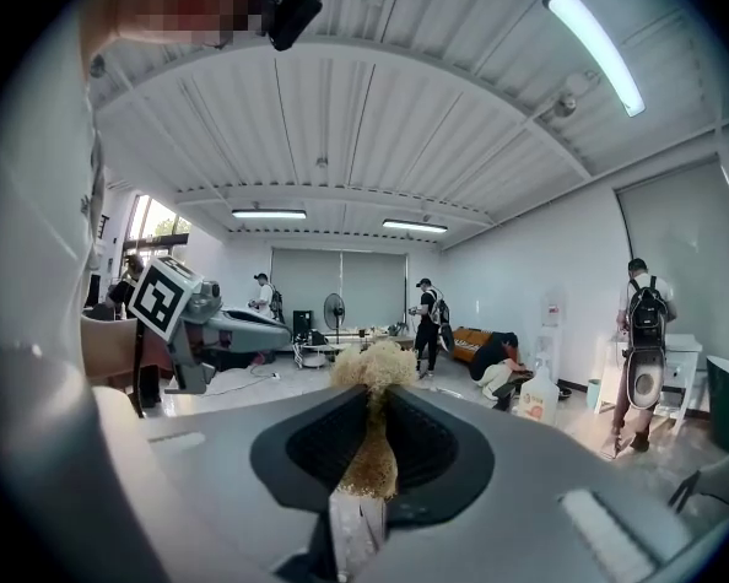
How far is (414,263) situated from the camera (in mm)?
4250

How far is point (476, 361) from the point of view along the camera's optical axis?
6.449ft

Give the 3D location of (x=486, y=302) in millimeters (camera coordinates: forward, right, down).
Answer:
(2965, 2232, 205)

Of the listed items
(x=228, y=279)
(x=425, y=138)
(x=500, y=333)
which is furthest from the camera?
(x=228, y=279)

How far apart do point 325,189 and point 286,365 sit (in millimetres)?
2881

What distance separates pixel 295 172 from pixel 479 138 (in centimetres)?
202.9

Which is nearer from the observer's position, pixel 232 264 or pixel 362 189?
pixel 362 189

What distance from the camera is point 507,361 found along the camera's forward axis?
1675 millimetres

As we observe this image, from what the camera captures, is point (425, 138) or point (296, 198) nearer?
point (425, 138)

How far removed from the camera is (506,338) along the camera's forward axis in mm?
1863

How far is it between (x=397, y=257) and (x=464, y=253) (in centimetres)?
154.4

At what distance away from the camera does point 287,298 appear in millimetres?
3952

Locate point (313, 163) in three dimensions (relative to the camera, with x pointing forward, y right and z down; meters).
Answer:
(1.817, -0.593, -1.431)

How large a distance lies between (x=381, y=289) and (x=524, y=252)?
2918 millimetres

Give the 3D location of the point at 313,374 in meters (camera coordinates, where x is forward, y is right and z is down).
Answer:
(2.707, -0.807, 1.298)

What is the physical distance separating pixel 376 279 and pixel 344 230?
1.30m

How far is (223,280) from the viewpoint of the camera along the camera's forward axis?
365.6 centimetres

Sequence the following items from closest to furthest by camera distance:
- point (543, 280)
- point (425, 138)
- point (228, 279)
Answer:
1. point (425, 138)
2. point (543, 280)
3. point (228, 279)

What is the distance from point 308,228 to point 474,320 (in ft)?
12.82

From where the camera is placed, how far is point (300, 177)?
204.9 cm

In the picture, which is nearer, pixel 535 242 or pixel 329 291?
pixel 535 242

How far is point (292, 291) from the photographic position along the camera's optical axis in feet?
13.05

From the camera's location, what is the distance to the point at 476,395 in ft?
6.00
